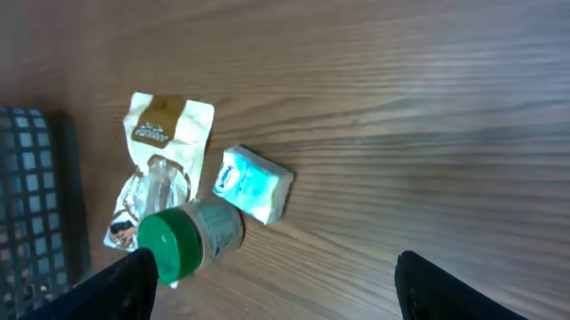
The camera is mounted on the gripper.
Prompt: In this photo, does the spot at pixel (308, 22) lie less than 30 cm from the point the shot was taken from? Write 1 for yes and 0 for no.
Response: 1

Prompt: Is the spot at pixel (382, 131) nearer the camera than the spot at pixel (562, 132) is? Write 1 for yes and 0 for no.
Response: 0

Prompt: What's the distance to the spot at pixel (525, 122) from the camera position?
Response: 17.3 cm

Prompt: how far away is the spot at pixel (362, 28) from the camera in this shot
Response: 22.2 cm

